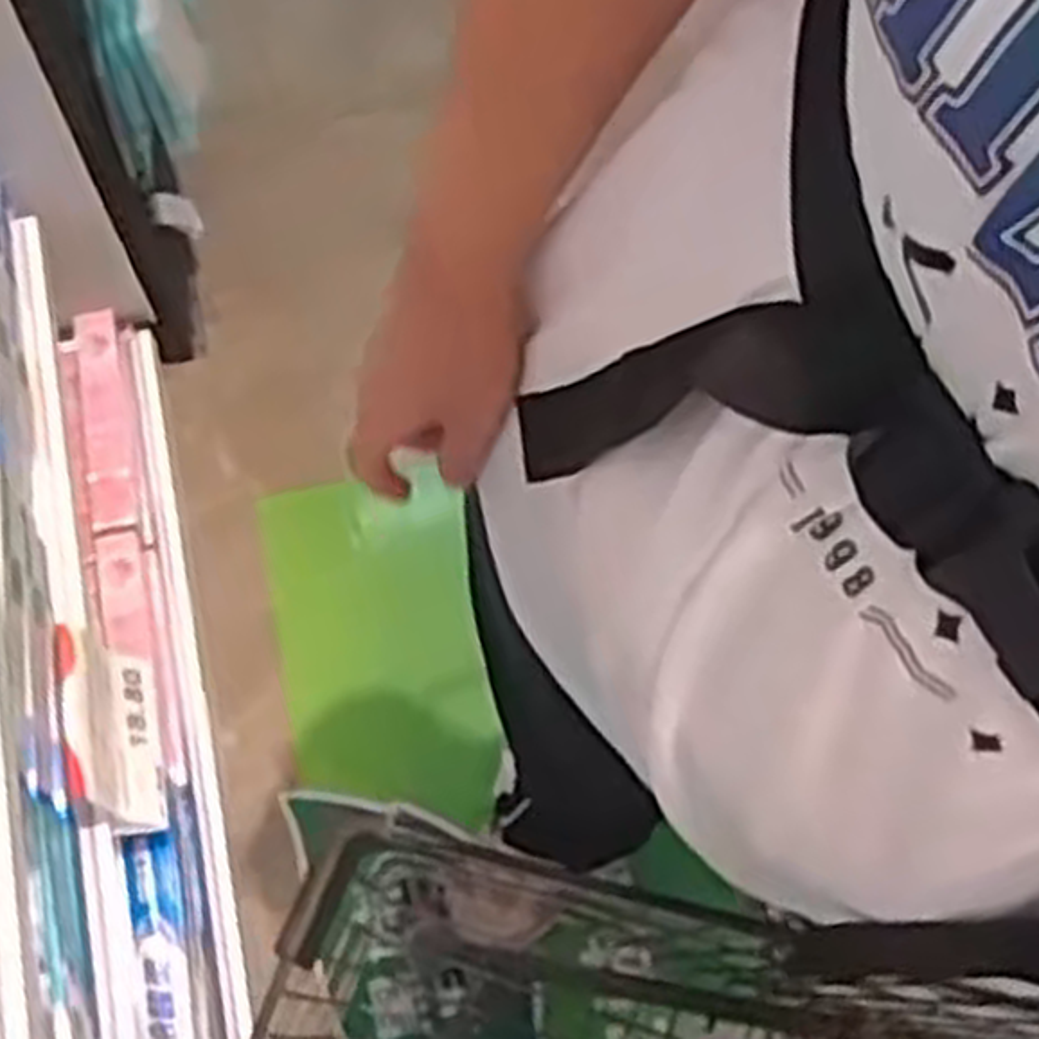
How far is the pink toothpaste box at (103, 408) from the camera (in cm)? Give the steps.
Edge pixels: (96, 312), (115, 529)
Actual size ≈ 20.5 cm
Size in pixels = √((115 - 96)² + (529 - 312)²) = 218 px
Focal length ≈ 1420 px
Distance = focal length × actual size / size in pixels = 1420 × 20.5 / 218 = 133.5 cm
